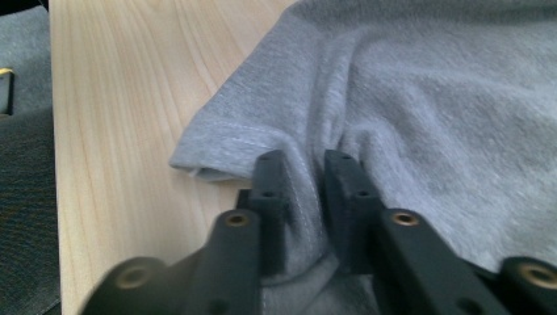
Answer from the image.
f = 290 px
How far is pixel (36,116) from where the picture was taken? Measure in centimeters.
25.0

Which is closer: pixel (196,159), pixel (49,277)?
pixel (196,159)

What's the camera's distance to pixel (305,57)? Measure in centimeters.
15.0

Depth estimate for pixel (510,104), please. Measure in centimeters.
11.2

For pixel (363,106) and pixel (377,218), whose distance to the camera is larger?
pixel (363,106)

